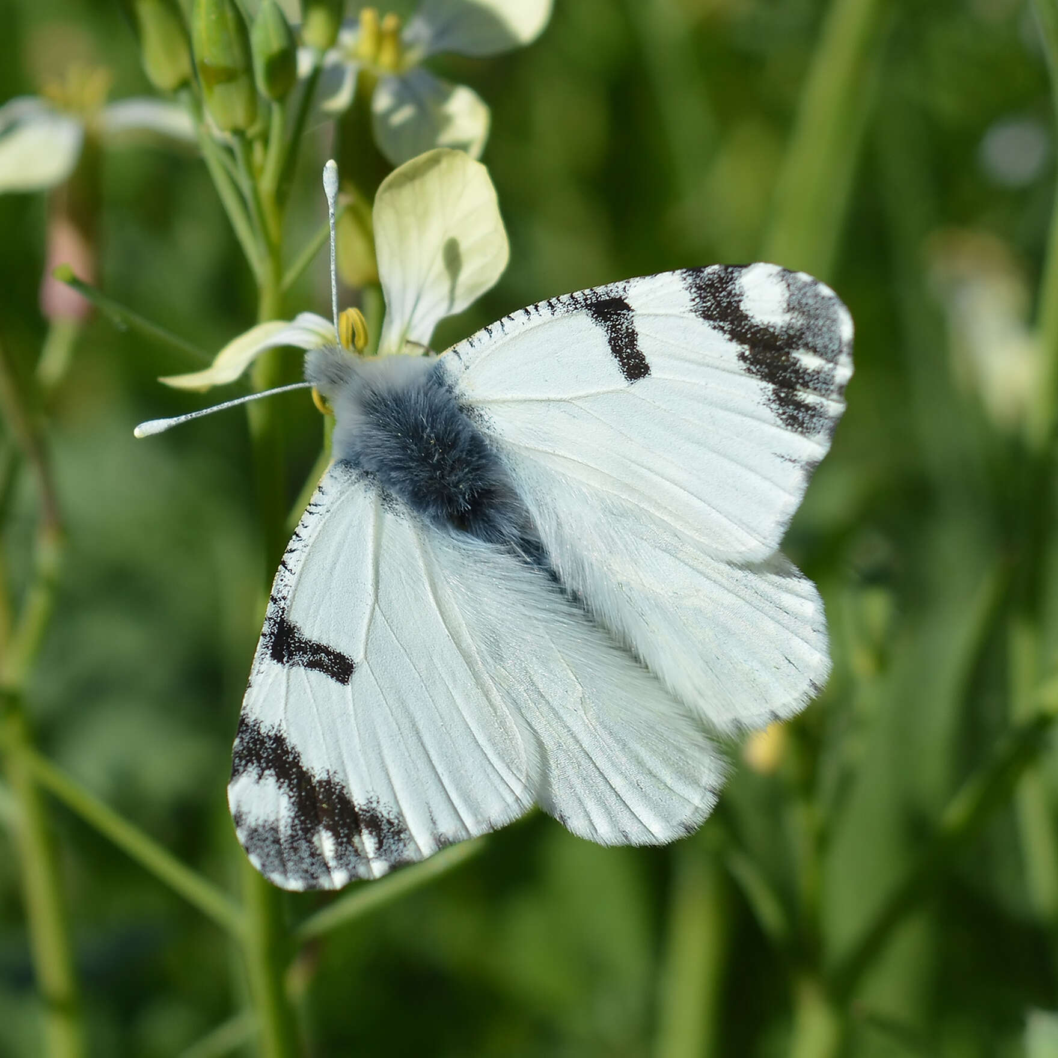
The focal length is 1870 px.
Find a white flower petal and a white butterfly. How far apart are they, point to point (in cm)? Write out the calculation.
White flower petal: at (436, 242), depth: about 8.9 cm
White butterfly: at (542, 573), depth: about 9.6 cm
Offset across the image: about 1.7 cm
Depth offset = 9.6 - 8.9 = 0.7 cm
Total distance = sqrt(offset across the image^2 + depth offset^2) = sqrt(1.7^2 + 0.7^2) = 1.8 cm
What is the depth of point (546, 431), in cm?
9.7
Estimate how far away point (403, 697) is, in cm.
8.7
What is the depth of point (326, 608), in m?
0.088
